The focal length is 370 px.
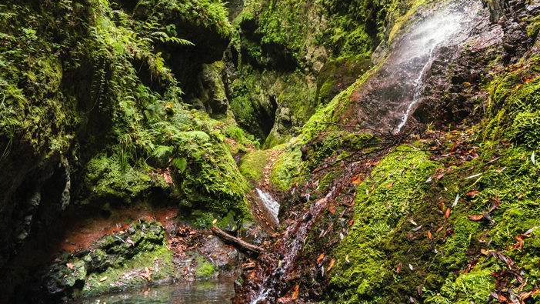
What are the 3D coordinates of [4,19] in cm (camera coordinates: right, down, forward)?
(-279, -139, 380)

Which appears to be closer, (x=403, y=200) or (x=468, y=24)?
(x=403, y=200)

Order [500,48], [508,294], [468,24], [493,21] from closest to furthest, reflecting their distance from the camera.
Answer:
[508,294] < [500,48] < [493,21] < [468,24]

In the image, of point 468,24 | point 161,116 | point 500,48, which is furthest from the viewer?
point 161,116

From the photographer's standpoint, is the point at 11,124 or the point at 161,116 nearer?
the point at 11,124

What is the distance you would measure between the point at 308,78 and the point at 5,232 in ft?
46.2

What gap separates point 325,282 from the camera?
3965 mm

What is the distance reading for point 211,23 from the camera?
42.0ft

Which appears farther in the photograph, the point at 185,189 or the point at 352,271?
the point at 185,189

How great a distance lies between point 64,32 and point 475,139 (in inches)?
211

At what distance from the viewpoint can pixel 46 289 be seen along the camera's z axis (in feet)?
18.4

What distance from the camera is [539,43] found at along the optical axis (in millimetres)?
4273

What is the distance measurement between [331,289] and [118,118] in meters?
5.95

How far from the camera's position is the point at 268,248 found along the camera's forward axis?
17.4 ft

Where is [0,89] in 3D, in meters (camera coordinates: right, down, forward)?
(-2.55, -0.59, 3.45)

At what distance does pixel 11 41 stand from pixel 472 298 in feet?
16.0

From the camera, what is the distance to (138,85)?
9.06 meters

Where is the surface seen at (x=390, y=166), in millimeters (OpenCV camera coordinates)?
(1446, 173, 4424)

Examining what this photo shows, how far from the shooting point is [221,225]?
8.80 m

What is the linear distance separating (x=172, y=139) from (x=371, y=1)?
369 inches

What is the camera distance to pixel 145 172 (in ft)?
27.0

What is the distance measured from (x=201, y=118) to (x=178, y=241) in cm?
458

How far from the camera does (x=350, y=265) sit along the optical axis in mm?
3847
